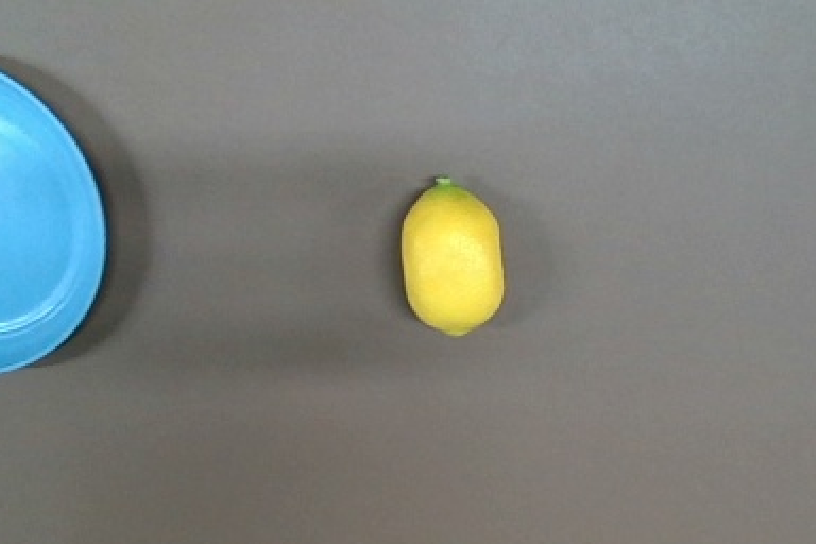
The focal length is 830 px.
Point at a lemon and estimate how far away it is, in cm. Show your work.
Position in the image: (451, 258)
Edges: (452, 181), (452, 334)
Apparent size = 334 - 181 = 153 px
True size ≈ 9.0 cm
Distance from the camera = focal length · true size / apparent size = 830 · 9.0 / 153 = 48.8 cm
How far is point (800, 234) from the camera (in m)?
0.512
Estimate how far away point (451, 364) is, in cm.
54.2
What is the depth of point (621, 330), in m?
0.533
